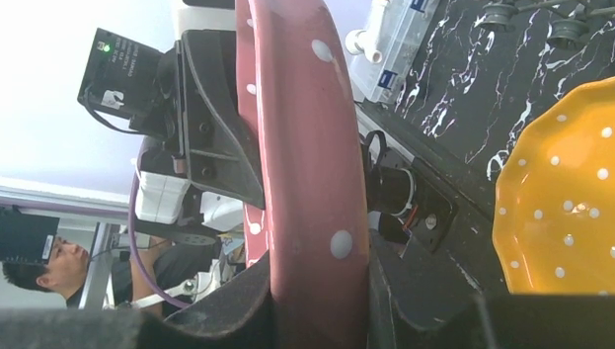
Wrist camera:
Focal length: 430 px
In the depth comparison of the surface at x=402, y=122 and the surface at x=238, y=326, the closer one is the surface at x=238, y=326.
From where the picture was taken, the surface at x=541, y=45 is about 409 mm away.
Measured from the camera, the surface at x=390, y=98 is 664 mm away.
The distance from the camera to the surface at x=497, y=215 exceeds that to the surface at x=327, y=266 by 263 mm.
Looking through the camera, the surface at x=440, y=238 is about 502 mm away.
